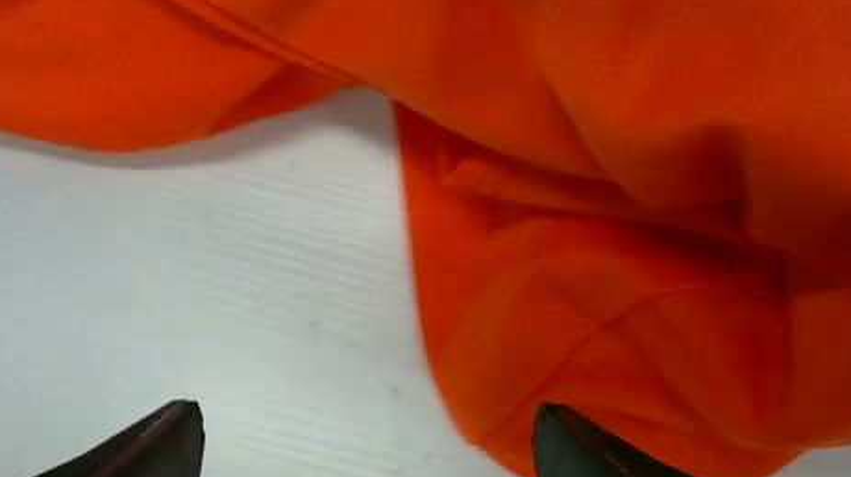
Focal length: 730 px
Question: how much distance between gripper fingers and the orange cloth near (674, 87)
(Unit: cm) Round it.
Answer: Around 9 cm.

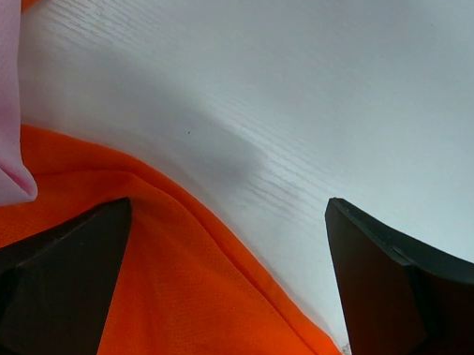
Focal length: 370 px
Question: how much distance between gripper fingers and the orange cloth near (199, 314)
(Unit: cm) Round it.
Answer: Around 6 cm.

